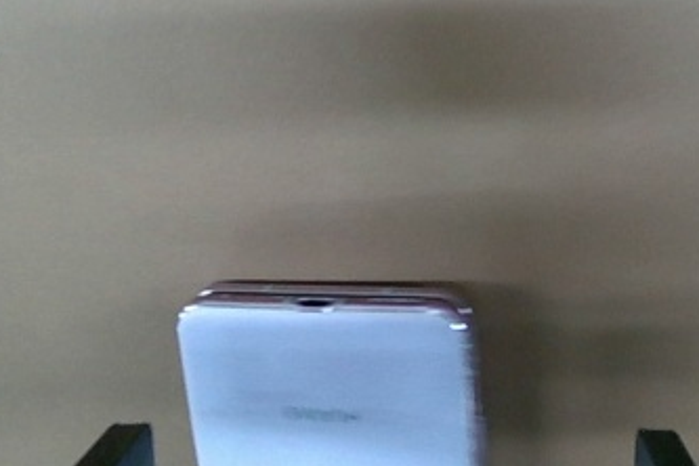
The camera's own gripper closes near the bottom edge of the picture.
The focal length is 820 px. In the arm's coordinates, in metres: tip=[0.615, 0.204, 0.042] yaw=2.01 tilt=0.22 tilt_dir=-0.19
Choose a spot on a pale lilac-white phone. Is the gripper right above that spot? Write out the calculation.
Pale lilac-white phone: pixel (336, 418)
Spot straight below the gripper: (420, 369)
Gap right in the image ≈ -0.022 m
Gap up in the image ≈ -0.015 m
Image right, in the arm's axes = (cos(yaw), sin(yaw)) = (cos(2.01), sin(2.01)) = (-0.425, 0.905)
Image up, in the arm's axes = (-sin(yaw), cos(yaw)) = (-0.905, -0.425)
Move = gap right × image right + gap up × image up = -0.022 × (-0.425, 0.905) + (-0.015) × (-0.905, -0.425) = (0.023, -0.014) m
Goal = tip + move = (0.615, 0.204) + (0.023, -0.014) = (0.638, 0.190) m
Length of the move = √(0.023² + (-0.014)²) = 0.027 m
Lined up (within 0.02 m)? 0.027 ≥ 0.02, so no
